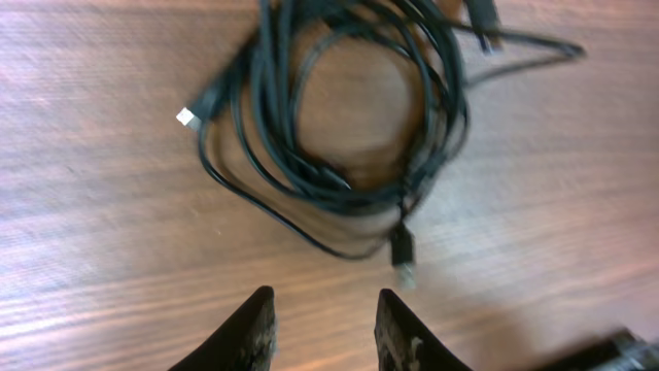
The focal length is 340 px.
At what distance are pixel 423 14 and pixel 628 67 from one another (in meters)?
0.18

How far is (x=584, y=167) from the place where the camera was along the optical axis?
0.26 metres

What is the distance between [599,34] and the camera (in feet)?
0.69

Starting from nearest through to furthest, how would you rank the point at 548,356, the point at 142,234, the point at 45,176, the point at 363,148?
the point at 45,176
the point at 142,234
the point at 363,148
the point at 548,356

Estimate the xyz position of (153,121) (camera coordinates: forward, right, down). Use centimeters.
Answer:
(14.2, -7.5, -2.8)

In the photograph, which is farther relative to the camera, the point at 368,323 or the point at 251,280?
the point at 368,323

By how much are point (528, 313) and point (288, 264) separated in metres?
0.26

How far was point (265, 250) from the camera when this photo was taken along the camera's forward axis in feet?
0.61

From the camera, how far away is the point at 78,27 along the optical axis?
121 millimetres

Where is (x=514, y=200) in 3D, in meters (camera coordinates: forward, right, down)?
(0.245, 0.136, 0.010)

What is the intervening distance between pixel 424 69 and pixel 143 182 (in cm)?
14.8

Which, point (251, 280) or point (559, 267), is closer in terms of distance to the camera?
point (251, 280)

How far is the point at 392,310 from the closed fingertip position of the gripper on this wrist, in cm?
2.4

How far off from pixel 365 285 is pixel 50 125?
0.615 ft

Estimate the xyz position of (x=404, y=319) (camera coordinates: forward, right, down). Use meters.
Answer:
(0.073, 0.016, 0.029)

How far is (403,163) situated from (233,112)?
0.327 feet

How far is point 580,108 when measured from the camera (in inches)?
9.12

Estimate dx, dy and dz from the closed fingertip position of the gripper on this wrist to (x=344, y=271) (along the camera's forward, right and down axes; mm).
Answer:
(118, 10, 21)

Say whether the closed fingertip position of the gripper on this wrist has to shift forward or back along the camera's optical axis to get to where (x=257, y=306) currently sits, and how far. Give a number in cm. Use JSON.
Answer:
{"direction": "back", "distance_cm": 1.7}

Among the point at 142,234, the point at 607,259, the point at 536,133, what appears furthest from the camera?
the point at 607,259

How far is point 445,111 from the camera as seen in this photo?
0.622 feet

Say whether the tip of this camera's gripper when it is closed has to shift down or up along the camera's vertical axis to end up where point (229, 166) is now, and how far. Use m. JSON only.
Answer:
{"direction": "up", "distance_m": 0.043}

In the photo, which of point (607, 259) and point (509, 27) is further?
point (607, 259)

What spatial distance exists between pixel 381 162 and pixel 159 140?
0.372 ft

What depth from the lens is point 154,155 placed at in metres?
0.15

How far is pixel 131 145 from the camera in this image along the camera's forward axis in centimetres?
14.2

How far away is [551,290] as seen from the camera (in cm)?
31.6
